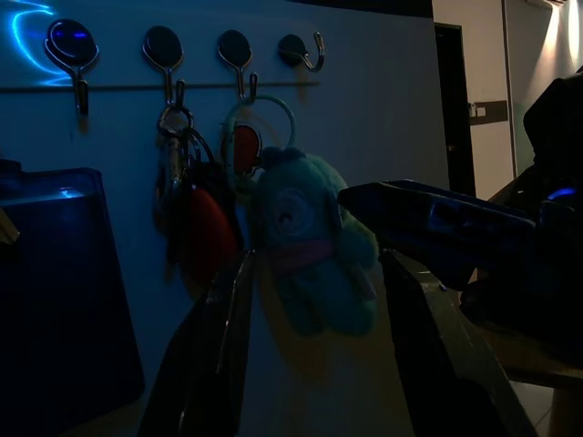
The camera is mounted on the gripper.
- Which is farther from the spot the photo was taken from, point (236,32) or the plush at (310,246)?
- point (236,32)
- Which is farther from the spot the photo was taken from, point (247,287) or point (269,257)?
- point (269,257)
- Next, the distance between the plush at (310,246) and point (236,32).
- approximately 0.121 metres
